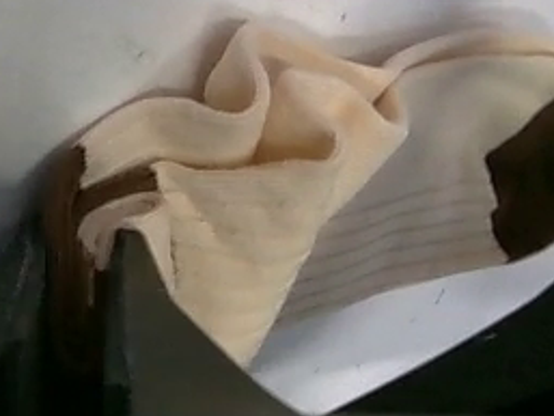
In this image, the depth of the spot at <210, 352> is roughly 0.092 m.
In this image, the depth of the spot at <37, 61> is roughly 0.129 m.
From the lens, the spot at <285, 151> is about 0.168 m away.
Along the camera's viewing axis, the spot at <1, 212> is 0.139 m out.
